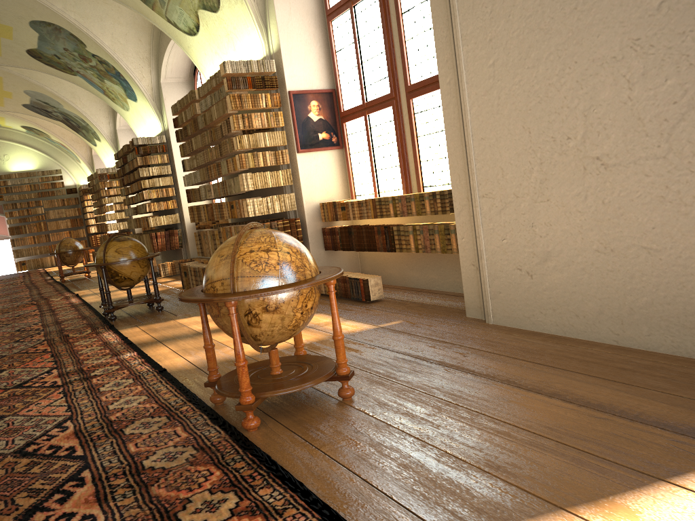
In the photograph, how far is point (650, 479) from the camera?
2.90 meters

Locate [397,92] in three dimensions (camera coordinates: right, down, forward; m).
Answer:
(0.71, -2.58, 8.63)

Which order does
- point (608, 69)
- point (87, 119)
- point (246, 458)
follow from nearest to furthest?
point (246, 458) → point (608, 69) → point (87, 119)

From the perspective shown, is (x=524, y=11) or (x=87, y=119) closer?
(x=524, y=11)

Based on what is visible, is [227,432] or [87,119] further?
[87,119]

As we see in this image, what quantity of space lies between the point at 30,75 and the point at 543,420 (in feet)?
71.9

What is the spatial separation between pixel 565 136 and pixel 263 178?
557 centimetres

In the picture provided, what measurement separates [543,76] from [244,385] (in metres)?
3.58

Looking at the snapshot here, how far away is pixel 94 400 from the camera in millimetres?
5478

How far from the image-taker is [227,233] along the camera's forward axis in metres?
10.7

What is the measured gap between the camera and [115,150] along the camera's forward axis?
2357 cm

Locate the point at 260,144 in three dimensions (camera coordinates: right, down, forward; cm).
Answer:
(-138, -203, 958)

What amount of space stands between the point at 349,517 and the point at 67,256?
1913 cm

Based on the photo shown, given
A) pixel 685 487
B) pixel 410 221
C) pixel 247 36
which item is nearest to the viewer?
pixel 685 487

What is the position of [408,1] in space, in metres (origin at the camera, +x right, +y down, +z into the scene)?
(0.82, -3.64, 8.08)

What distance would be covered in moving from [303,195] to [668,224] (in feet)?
21.0

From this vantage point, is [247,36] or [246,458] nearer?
[246,458]

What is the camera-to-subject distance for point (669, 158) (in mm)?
4341

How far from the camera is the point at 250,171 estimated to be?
37.8 ft

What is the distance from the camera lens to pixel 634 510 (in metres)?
2.67

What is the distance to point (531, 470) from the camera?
3.16m

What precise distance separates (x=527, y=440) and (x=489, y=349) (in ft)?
6.37

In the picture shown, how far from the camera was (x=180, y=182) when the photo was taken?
16.7 metres
